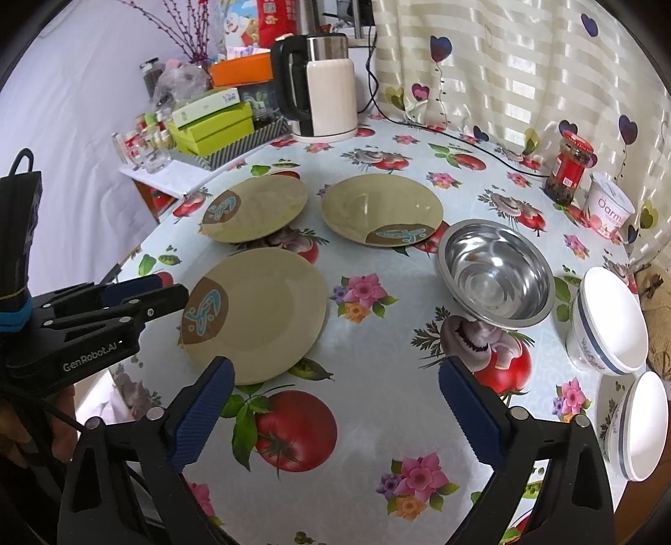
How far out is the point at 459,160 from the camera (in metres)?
0.403

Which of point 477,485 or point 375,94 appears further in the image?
point 375,94

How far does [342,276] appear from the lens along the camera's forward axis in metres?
0.260

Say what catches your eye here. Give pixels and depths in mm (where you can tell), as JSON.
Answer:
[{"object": "tub", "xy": [610, 210]}, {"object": "white bowl", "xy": [608, 327]}, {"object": "steel bowl", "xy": [497, 273], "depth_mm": 241}, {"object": "red-lidded jar", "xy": [568, 172]}]

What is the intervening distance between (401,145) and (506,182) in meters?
0.215

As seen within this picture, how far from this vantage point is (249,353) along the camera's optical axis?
214mm

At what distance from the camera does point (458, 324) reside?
217mm

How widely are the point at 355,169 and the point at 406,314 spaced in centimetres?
26.9

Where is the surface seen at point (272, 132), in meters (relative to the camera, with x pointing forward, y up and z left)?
(0.512, 0.355, 0.143)

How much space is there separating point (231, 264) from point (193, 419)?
222 mm

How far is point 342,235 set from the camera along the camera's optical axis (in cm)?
26.9

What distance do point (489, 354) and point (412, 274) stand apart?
110mm

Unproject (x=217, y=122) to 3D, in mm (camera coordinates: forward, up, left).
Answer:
(427, 345, 247)

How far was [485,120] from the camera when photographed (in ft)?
1.346

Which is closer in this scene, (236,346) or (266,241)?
(236,346)

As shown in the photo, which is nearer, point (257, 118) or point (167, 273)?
point (167, 273)

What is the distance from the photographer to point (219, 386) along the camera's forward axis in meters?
0.092

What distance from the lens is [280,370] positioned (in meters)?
0.195
